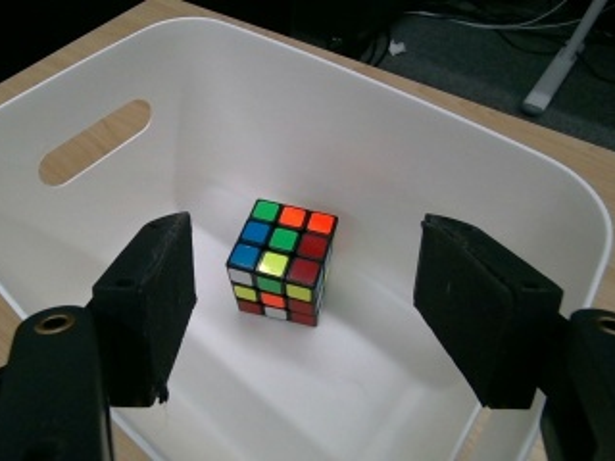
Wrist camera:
If the cube located at <277, 264> were picked up and set down at the oval handle cut-out located at <68, 160>, which way would it have moved across the image: left or right?
[a] left [b] right
Answer: [a]
Taking the white bin located at <279, 129> as the starting point, is the cube located at <277, 264> up or down in the frame?
[a] down [b] up
Answer: [a]
How does the oval handle cut-out located at <68, 160> compare with the cube located at <277, 264> in distance from the camera? Select closer or farther.
[a] closer [b] farther
Answer: [b]
The oval handle cut-out located at <68, 160> is fixed in place; which horizontal direction should the white bin located at <279, 129> be shifted to reach it?
[a] left [b] right
Answer: [a]
Measured from the cube located at <277, 264>, is the oval handle cut-out located at <68, 160> up or down in the camera frame?
[a] down [b] up
Answer: [b]
